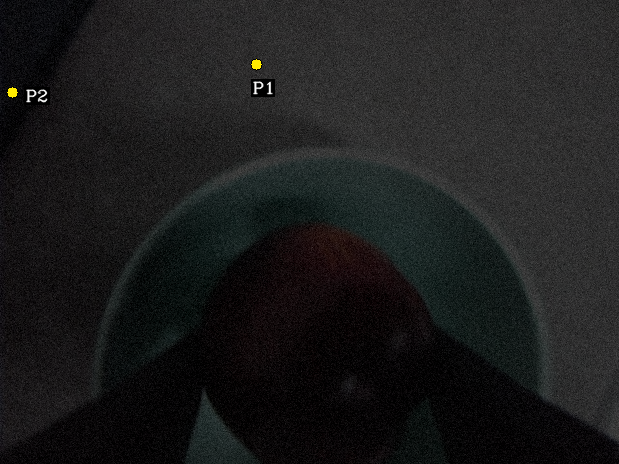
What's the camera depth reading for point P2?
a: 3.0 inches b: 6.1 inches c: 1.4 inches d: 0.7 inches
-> b
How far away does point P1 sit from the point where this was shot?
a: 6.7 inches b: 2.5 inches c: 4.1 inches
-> a
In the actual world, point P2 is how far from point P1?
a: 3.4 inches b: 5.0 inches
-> a
